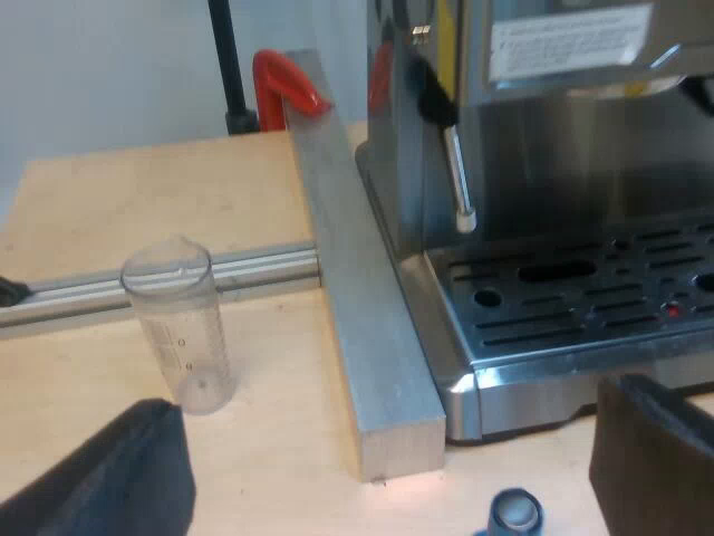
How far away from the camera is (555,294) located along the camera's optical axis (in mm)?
443

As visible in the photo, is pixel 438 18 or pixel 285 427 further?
pixel 285 427

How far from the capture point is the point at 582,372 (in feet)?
1.32

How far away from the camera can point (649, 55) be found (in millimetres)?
298

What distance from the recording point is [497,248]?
0.48m

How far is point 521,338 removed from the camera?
413 millimetres

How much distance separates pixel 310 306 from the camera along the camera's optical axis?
0.53 m

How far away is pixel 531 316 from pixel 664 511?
1.120ft

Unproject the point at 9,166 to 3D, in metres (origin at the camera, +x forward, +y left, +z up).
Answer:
(1.141, 0.596, 0.198)

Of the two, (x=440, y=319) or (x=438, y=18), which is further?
(x=440, y=319)

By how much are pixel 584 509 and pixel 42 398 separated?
360 millimetres

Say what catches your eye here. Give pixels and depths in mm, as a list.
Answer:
- tamper (515, 514): 312 mm

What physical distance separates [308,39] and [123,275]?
0.73m

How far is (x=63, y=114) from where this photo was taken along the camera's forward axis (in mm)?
1101

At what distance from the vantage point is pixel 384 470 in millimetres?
401

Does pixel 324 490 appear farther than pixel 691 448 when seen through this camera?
Yes

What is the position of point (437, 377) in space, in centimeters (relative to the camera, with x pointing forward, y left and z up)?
(39.9, -4.2, -5.5)

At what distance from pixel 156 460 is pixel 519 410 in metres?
0.33
